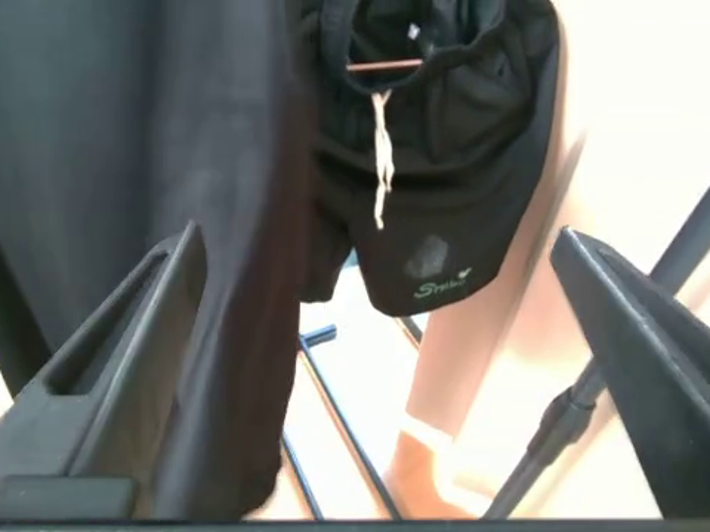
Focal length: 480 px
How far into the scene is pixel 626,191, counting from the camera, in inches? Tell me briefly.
In camera coordinates, pixel 626,191 has a depth of 22.9 inches.
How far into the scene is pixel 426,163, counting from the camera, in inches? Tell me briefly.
In camera coordinates, pixel 426,163 has a depth of 22.3 inches.
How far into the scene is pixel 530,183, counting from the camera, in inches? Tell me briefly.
In camera coordinates, pixel 530,183 has a depth of 25.3 inches.
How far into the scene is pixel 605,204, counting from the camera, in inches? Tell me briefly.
In camera coordinates, pixel 605,204 has a depth of 24.2 inches.
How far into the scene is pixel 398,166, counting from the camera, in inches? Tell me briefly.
In camera coordinates, pixel 398,166 has a depth of 21.7 inches.
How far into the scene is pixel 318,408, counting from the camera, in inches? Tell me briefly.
In camera coordinates, pixel 318,408 has a depth of 48.7 inches.
